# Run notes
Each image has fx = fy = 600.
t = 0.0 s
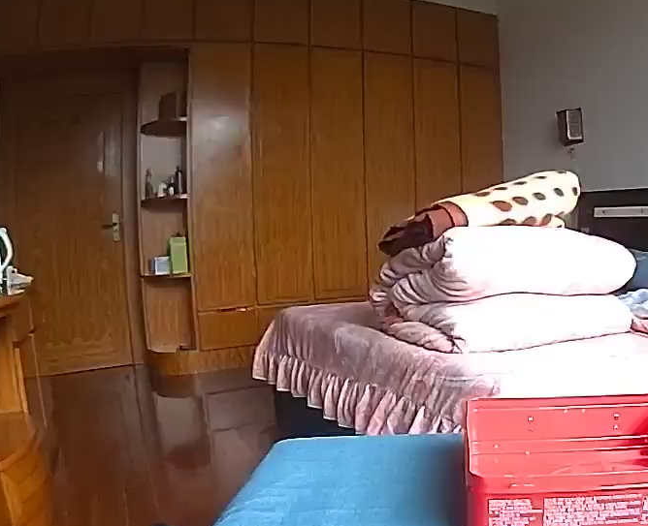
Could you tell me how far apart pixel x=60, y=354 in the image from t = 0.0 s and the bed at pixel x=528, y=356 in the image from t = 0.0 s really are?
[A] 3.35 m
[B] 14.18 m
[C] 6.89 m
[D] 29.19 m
A
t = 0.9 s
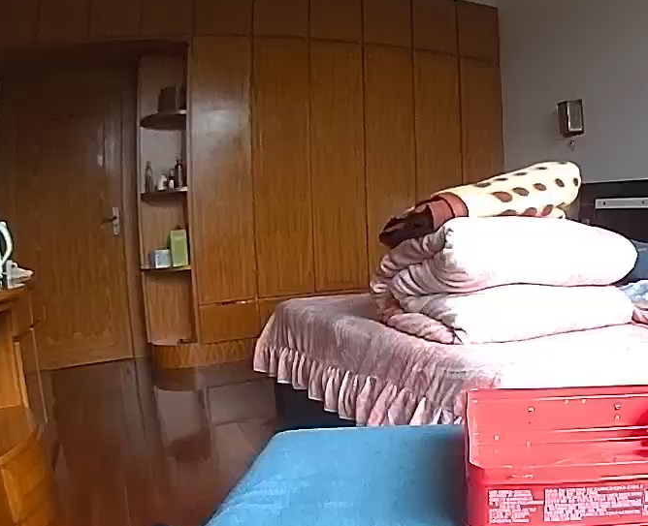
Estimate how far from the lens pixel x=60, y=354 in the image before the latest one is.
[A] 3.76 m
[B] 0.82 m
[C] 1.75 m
A
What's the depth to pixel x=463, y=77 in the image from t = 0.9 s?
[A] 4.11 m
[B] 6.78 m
A
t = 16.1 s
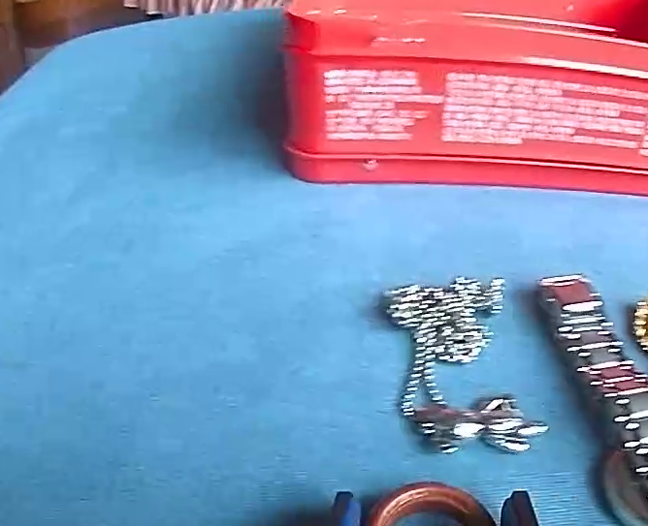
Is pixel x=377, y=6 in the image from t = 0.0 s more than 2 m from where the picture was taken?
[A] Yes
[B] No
A
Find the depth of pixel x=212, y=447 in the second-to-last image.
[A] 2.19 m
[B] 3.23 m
A
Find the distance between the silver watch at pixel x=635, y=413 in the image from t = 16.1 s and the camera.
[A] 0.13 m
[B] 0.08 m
A
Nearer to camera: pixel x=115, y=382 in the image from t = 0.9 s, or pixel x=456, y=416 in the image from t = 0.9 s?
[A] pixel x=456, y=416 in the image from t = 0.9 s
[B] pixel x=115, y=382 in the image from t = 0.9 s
A
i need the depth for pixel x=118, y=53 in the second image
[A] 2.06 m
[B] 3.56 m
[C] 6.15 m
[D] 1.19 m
B
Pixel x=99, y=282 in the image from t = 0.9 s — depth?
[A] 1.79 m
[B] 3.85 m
B
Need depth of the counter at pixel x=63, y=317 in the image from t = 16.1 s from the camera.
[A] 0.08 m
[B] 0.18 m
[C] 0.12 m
B
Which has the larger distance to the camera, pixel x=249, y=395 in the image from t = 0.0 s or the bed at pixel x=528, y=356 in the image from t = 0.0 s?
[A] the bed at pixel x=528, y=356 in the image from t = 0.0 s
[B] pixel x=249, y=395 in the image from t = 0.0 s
B
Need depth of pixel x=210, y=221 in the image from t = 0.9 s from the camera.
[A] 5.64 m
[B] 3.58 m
B
